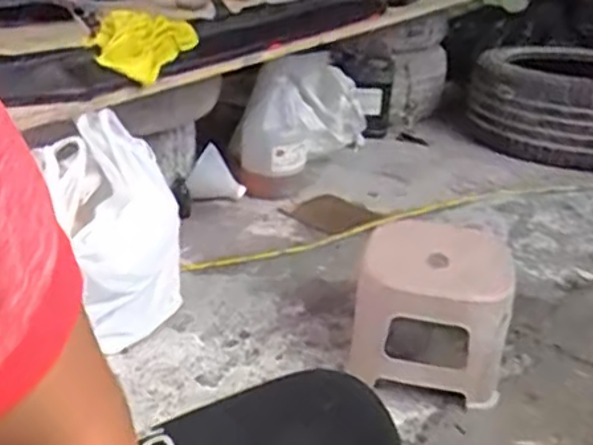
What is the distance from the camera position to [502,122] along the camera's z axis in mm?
2113

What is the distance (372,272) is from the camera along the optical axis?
114.5cm

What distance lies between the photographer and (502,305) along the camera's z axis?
3.531ft

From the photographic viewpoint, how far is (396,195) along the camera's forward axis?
1.954 metres

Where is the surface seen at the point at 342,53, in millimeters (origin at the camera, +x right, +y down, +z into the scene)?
(137, -507, 2252)

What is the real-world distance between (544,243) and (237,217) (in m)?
0.685

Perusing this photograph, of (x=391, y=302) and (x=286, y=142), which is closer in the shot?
(x=391, y=302)

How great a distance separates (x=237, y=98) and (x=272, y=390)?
78.73 inches

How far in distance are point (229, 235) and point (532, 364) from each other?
701 mm

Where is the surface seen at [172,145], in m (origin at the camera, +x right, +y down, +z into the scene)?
(-0.280, -0.175, 1.680)

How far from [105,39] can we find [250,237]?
59.4 cm

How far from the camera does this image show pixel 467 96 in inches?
96.35

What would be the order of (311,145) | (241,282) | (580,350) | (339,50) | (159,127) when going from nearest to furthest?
(580,350)
(241,282)
(159,127)
(311,145)
(339,50)

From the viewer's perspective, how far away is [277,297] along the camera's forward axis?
139.1cm

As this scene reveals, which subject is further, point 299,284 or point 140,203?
point 299,284

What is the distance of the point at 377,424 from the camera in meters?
0.482

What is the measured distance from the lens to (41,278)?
10.63 inches

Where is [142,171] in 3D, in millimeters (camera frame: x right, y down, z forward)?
(-245, -81, 1175)

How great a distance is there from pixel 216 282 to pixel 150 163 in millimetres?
321

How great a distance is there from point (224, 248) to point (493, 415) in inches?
28.20

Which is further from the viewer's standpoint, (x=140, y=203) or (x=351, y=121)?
(x=351, y=121)

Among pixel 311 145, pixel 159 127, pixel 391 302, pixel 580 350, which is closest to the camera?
pixel 391 302

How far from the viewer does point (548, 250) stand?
1.611 metres
